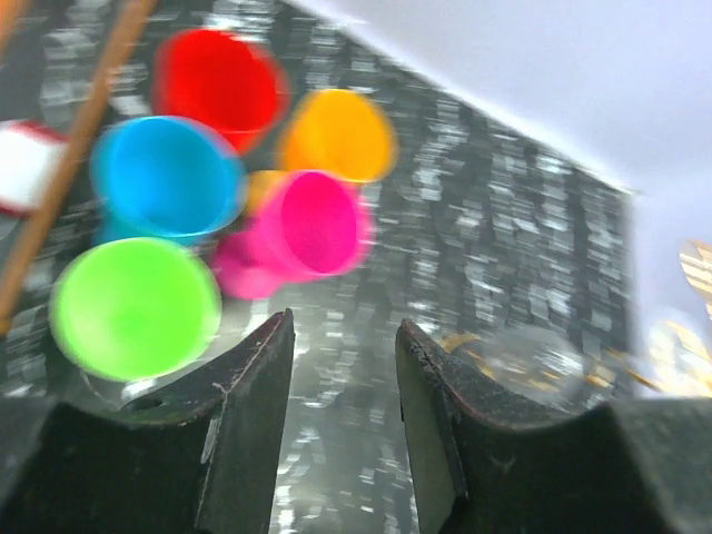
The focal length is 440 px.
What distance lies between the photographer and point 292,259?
1.029ft

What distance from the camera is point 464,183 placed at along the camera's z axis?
66.3 centimetres

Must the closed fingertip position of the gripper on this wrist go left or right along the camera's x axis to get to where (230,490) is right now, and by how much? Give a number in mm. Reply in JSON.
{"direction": "left", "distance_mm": 19}

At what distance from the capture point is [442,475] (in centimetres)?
7.5

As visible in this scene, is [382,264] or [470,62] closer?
[382,264]

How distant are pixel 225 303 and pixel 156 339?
173 millimetres

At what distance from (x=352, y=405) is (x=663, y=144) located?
2.563 feet

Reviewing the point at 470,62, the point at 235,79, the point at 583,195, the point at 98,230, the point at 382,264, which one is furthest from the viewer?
the point at 583,195

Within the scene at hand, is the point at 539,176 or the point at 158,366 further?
the point at 539,176

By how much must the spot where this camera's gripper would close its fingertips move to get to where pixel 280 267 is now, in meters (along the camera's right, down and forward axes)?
(-0.050, -0.021, 0.188)

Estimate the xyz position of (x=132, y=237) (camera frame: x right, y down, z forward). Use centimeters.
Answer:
(-14.1, -2.1, 28.4)

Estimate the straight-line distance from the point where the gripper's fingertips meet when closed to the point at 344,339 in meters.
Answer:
0.362

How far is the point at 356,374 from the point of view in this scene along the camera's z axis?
505mm

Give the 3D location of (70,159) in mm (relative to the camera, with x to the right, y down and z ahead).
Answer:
(-251, -100, 389)

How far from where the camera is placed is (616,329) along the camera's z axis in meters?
0.811

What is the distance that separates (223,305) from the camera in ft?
1.444

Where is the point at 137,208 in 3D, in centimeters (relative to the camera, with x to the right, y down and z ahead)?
(-17.4, -5.1, 35.7)

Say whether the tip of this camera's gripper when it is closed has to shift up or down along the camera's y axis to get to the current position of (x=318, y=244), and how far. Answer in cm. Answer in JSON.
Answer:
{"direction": "up", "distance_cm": 4.1}

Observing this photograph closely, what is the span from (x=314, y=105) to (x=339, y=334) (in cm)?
25.2

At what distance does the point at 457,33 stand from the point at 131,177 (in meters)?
0.516

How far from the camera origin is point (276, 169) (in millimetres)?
499

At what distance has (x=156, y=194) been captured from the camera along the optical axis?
1.151 feet

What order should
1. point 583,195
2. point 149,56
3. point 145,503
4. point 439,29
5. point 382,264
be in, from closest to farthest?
point 145,503 → point 149,56 → point 382,264 → point 439,29 → point 583,195

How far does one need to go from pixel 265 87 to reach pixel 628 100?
674 mm

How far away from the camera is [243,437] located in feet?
0.272

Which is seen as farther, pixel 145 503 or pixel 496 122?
pixel 496 122

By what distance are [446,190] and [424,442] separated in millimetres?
583
